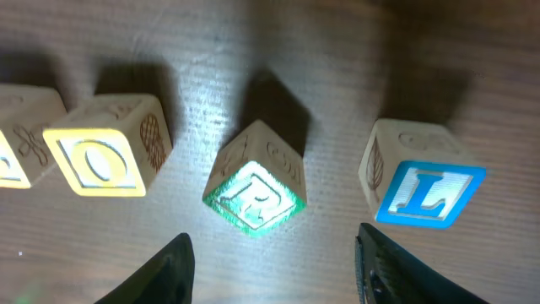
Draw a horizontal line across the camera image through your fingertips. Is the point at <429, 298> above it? No.
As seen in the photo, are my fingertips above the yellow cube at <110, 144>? No.
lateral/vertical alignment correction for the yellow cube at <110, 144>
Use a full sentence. Along its own axes, the gripper should go toward the yellow cube at <110, 144> by 2.1in to the left and 1.4in up.
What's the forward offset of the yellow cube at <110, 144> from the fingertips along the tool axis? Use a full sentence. The approach-axis offset between the TCP and the yellow cube at <110, 144> is 0.5in.
